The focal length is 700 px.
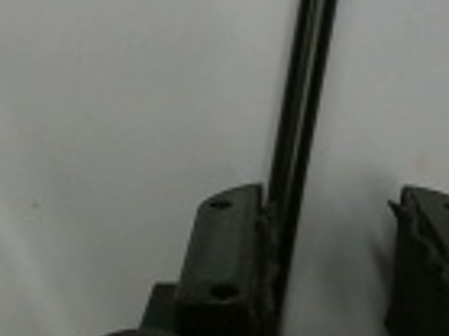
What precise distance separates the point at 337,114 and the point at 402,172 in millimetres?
14

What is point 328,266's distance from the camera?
4.50 inches

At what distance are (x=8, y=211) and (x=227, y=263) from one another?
0.200ft

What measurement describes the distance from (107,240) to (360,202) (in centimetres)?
4.4

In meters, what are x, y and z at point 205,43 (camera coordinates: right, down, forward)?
(-0.003, -0.020, 0.115)

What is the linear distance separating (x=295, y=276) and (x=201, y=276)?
0.043m

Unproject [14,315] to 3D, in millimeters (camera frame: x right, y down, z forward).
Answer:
(-38, 27, 127)

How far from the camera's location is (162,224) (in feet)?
0.392

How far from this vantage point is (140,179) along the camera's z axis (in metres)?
0.120

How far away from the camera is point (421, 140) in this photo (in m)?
0.110

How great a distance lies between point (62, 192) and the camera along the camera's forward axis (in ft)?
0.403

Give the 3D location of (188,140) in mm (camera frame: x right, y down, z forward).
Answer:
(-6, -4, 117)

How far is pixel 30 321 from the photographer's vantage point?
0.415 feet

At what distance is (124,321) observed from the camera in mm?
123

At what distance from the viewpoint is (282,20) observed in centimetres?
11.3

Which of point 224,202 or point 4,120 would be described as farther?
point 4,120

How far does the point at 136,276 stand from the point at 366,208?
0.041m

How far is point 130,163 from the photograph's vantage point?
120 mm
